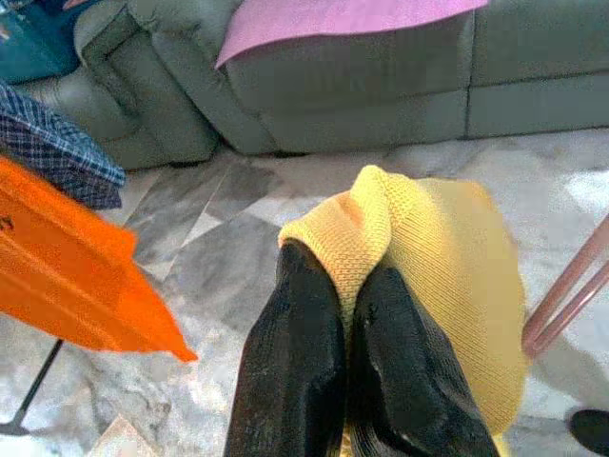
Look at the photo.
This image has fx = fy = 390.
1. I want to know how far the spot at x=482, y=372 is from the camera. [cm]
10.3
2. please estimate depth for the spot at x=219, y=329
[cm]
97.7
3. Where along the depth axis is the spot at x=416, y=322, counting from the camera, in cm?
6.5
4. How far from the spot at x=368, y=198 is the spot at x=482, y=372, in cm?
5.8
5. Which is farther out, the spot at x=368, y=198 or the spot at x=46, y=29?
spot at x=46, y=29
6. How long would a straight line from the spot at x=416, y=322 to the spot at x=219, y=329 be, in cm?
97.5
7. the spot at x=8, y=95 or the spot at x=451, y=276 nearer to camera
spot at x=451, y=276
